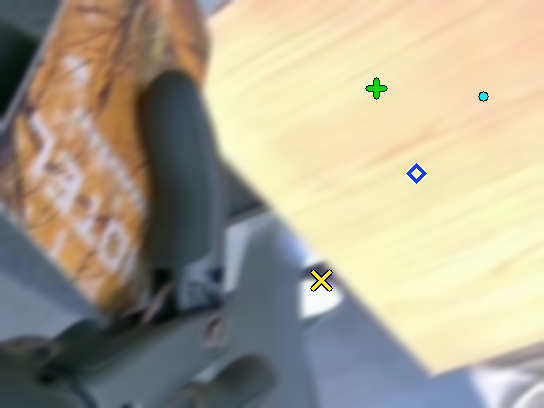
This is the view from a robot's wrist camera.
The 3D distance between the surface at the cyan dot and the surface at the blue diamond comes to 0.055 m.
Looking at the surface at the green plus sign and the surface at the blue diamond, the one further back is the surface at the blue diamond.
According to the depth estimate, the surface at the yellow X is 1.755 m from the camera.
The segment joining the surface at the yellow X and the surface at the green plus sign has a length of 1.489 m.
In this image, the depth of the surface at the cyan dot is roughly 0.313 m.
